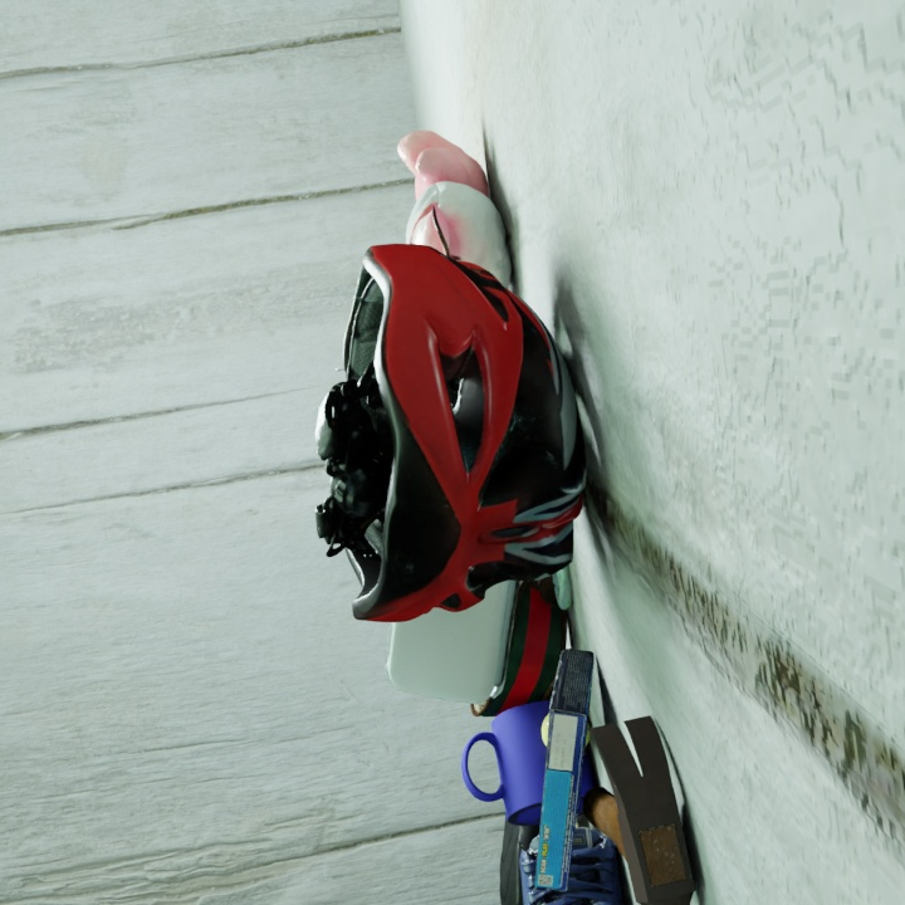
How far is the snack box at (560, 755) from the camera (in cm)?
81.3
